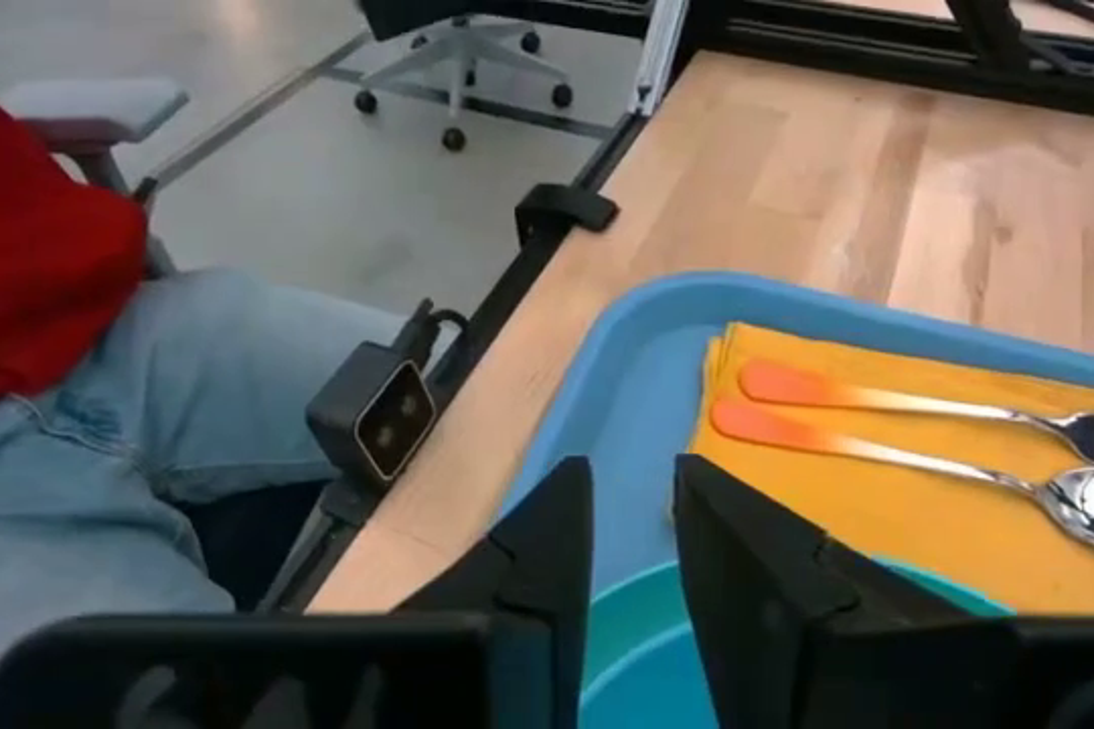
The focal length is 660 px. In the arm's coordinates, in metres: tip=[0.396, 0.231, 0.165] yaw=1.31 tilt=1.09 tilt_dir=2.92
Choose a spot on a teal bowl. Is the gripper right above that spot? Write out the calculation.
Teal bowl: pixel (641, 677)
Spot straight below the gripper: (632, 724)
Error right in the image ≈ 0.004 m
Error up in the image ≈ 0.013 m
Image right, in the arm's axes = (cos(yaw), sin(yaw)) = (cos(1.31), sin(1.31)) = (0.258, 0.966)
Image up, in the arm's axes = (-sin(yaw), cos(yaw)) = (-0.966, 0.258)
Move = error right × image right + error up × image up = 0.004 × (0.258, 0.966) + 0.013 × (-0.966, 0.258) = (-0.012, 0.007) m
New position = tip + move = (0.396, 0.231) + (-0.012, 0.007) = (0.384, 0.238) m
Distance to move = √((-0.012)² + 0.007²) = 0.014 m
Lined up (within 0.02 m)? 0.014 < 0.02, so yes
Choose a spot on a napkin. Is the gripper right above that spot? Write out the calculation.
Napkin: pixel (953, 525)
Spot straight below the gripper: (632, 724)
Error right in the image ≈ 0.135 m
Error up in the image ≈ 0.070 m
Image right, in the arm's axes = (cos(yaw), sin(yaw)) = (cos(1.31), sin(1.31)) = (0.258, 0.966)
Image up, in the arm's axes = (-sin(yaw), cos(yaw)) = (-0.966, 0.258)
Move = error right × image right + error up × image up = 0.135 × (0.258, 0.966) + 0.070 × (-0.966, 0.258) = (-0.033, 0.148) m
New position = tip + move = (0.396, 0.231) + (-0.033, 0.148) = (0.363, 0.379) m
Distance to move = √((-0.033)² + 0.148²) = 0.152 m
Lined up (within 0.02 m)? 0.152 ≥ 0.02, so no
